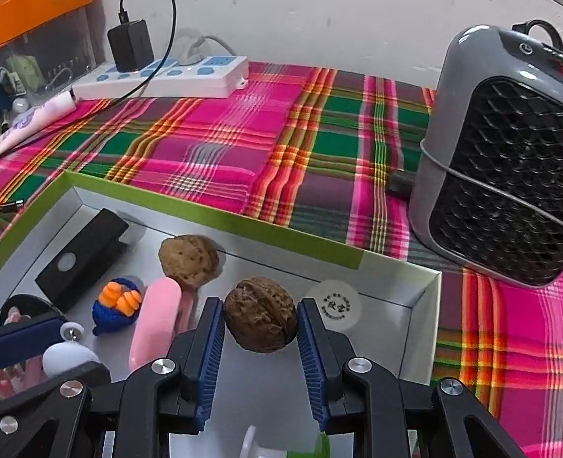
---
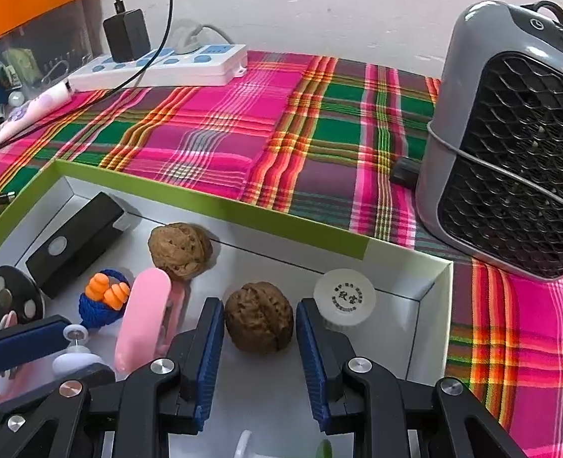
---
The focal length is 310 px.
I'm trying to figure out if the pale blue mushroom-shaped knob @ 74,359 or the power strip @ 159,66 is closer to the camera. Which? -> The pale blue mushroom-shaped knob
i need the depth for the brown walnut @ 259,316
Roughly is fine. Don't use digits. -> Eleven centimetres
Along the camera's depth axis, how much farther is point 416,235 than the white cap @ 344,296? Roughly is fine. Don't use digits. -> Four centimetres
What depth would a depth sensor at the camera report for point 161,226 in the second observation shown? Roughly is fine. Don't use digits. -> Thirteen centimetres
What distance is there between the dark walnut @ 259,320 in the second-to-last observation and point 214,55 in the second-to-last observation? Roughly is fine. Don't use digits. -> Forty-four centimetres
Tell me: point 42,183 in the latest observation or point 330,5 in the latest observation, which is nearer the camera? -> Point 42,183 in the latest observation
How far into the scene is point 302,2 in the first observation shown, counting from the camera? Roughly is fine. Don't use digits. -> Thirty-five centimetres
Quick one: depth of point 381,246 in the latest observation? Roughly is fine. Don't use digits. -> Twelve centimetres
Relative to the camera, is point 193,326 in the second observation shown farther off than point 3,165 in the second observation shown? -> No
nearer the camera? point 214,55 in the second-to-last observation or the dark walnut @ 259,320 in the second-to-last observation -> The dark walnut @ 259,320 in the second-to-last observation
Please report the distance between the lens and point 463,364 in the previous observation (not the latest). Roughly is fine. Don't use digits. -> Thirteen centimetres
